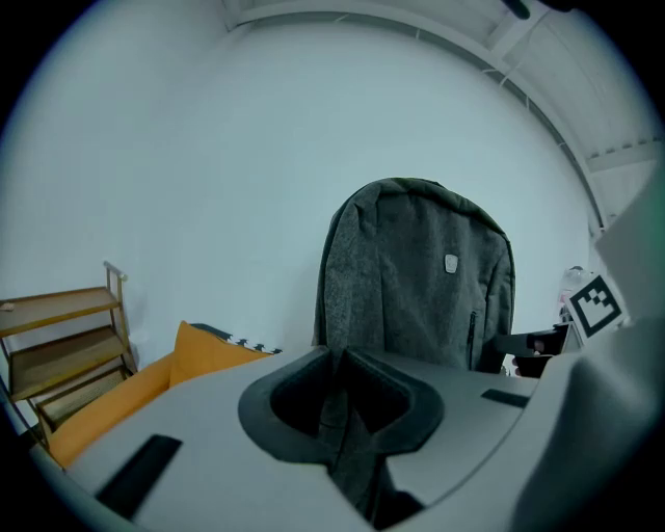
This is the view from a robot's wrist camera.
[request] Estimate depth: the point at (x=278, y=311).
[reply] Somewhere near 51.8 centimeters.
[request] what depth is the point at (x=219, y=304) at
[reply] It's about 51.8 centimeters away.
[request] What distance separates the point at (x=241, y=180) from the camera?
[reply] The point at (x=241, y=180) sits about 49.0 centimeters away.
